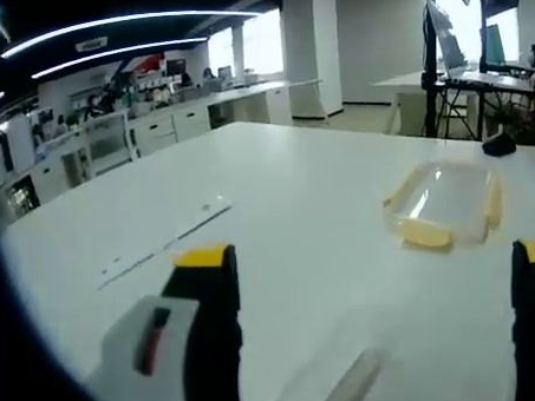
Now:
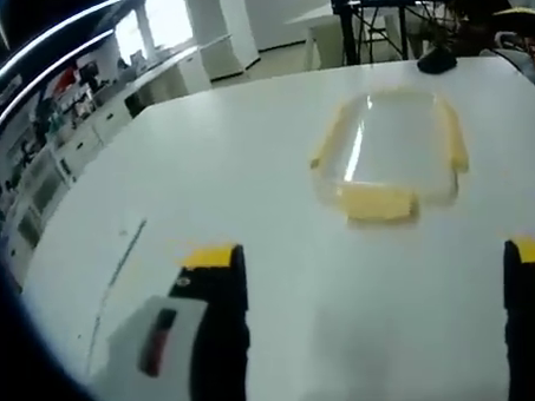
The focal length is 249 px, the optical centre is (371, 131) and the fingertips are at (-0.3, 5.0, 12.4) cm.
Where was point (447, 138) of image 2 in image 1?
[488, 201]
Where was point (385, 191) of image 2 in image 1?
[432, 227]
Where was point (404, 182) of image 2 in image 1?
[448, 224]
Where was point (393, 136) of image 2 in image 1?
[450, 196]
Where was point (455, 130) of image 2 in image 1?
[496, 197]
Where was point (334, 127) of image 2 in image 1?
[406, 181]
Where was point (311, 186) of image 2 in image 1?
[381, 217]
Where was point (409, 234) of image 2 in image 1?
[443, 258]
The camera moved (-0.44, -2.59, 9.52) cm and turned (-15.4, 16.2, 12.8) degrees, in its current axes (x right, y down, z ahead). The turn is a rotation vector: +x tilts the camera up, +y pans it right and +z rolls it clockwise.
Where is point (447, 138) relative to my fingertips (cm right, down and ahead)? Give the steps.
In image 1: (488, 201)
Lens distortion: too large to triangulate
Depth ~ 27.3 cm
Right of the camera ~ 8.6 cm
Down from the camera ~ 0.8 cm
Offset = (right, down, depth) - fingertips = (8.6, 0.8, 27.3) - (-0.3, 5.0, 12.4) = (8.9, -4.2, 14.9) cm
Between the fingers? no
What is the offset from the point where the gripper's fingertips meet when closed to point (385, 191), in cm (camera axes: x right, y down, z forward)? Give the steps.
In image 1: (432, 227)
Lens distortion: too large to triangulate
Depth ~ 20.8 cm
Right of the camera = (x - centre x) * depth / focal length = (385 - 371) * 20.8 / 249 = 1.2 cm
Down from the camera = (y - centre y) * depth / focal length = (191 - 131) * 20.8 / 249 = 5.0 cm
Offset = (right, down, depth) - fingertips = (1.2, 5.0, 20.8) - (-0.3, 5.0, 12.4) = (1.5, 0.0, 8.4) cm
Between the fingers? no
